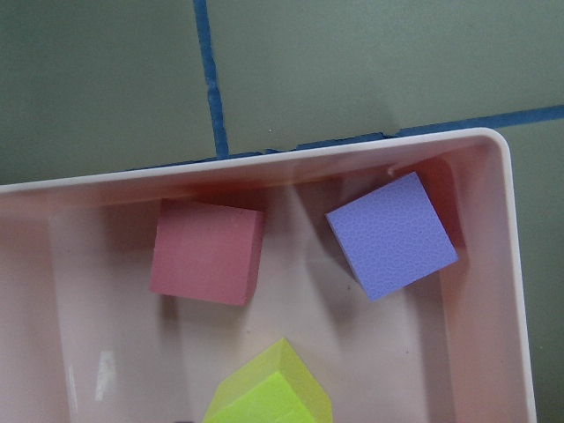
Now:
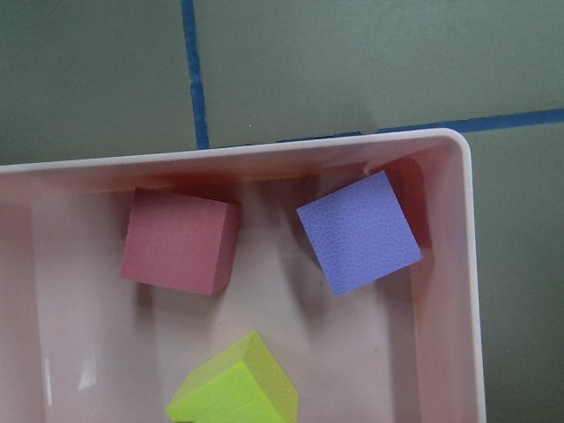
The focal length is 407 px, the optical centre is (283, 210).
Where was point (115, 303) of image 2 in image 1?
[139, 316]
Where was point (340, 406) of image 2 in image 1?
[373, 411]
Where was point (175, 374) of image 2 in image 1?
[204, 386]
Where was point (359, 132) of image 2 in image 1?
[382, 133]
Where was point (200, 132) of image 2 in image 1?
[219, 139]
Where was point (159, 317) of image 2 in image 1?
[185, 329]
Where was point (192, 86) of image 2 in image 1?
[209, 93]
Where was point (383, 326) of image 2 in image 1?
[414, 328]
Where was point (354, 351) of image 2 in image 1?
[385, 354]
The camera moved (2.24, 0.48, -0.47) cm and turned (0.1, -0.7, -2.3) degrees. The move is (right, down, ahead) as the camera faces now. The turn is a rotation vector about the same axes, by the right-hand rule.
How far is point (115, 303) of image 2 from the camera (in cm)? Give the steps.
Match in image 1: (139, 316)
Lens distortion: small
With the camera's turn undone = (139, 316) rotated by (-0.1, 0.7, 2.3) degrees = (140, 311)
Parallax in x = 140 − 115 = 25 px
Pixels from centre = 140 − 283 = -143 px
Depth = (focal length × move right − pixels from centre × move ahead) ÷ parallax = (407 × 2.24 − (-143) × (-0.47)) ÷ 25 = (911.68 − 67.21) ÷ 25 = 844.47 ÷ 25 = 33.8 cm
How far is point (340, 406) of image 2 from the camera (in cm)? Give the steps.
Match in image 1: (373, 411)
Lens distortion: small
With the camera's turn undone = (373, 411) rotated by (-0.1, 0.7, 2.3) degrees = (370, 416)
Parallax in x = 370 − 340 = 30 px
Pixels from centre = 370 − 283 = 87 px
Depth = (focal length × move right − pixels from centre × move ahead) ÷ parallax = (407 × 2.24 − 87 × (-0.47)) ÷ 30 = (911.68 − (-40.89)) ÷ 30 = 952.57 ÷ 30 = 31.8 cm
